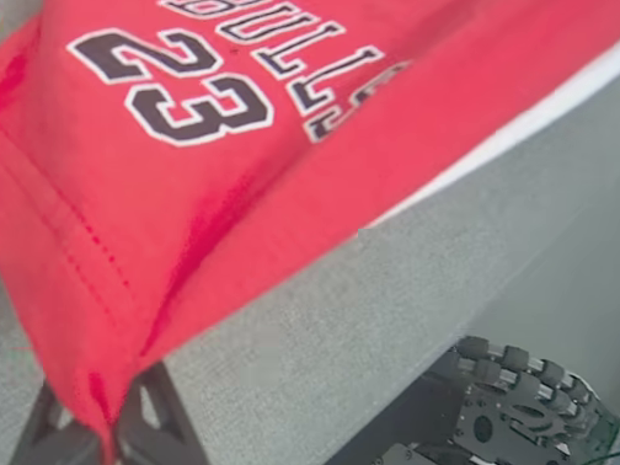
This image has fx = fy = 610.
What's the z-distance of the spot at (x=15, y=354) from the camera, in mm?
178 millimeters.
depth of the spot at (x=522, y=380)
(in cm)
63.1 centimeters.
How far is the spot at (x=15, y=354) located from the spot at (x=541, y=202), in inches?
11.7 inches.
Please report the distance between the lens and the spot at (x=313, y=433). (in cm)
26.1 centimeters.
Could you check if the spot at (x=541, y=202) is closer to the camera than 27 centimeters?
No.
